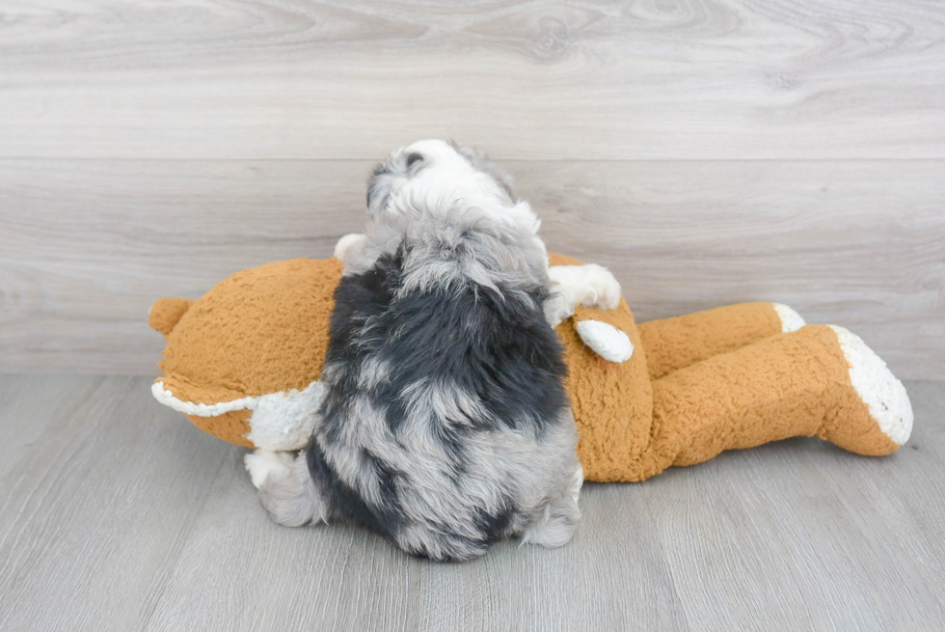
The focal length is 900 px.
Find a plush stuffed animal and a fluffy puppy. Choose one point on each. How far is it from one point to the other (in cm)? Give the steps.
Plush stuffed animal: at (606, 388), depth ≈ 65.3 cm
Fluffy puppy: at (445, 370), depth ≈ 55.9 cm
Gap in the image plane ≈ 11.5 cm
Depth gap = 65.3 - 55.9 = 9.4 cm
Straight-line distance = sqrt(gap in the image plane^2 + depth gap^2) = sqrt(11.5^2 + 9.4^2) = 14.9 cm
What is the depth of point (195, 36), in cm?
71.6
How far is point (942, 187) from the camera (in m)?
0.738
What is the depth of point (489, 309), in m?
0.566
